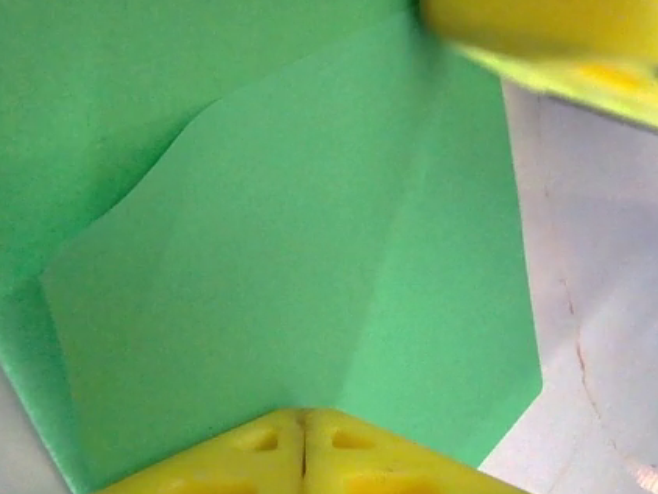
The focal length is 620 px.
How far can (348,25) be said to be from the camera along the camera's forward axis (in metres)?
0.09

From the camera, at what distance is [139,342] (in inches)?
2.97

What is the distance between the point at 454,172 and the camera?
0.375 feet

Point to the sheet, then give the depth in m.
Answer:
[106,28], 0.065 m

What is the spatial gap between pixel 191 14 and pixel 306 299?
44mm

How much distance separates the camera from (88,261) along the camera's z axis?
0.226ft

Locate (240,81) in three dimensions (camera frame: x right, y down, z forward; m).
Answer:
(-0.012, -0.022, 0.079)

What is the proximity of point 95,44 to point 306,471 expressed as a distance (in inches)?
2.14

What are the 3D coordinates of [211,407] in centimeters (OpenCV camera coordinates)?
(-1.6, 2.2, 8.5)

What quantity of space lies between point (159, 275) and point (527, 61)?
6.2 centimetres

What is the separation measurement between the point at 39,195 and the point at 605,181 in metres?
0.14

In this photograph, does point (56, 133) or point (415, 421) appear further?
point (415, 421)

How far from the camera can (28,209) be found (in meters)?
0.06

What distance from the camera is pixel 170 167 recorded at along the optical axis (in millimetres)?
74

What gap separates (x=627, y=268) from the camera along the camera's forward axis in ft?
0.59

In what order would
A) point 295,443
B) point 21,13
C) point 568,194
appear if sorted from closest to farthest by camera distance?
point 21,13, point 295,443, point 568,194

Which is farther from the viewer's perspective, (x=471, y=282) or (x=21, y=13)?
(x=471, y=282)

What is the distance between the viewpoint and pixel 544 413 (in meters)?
0.16
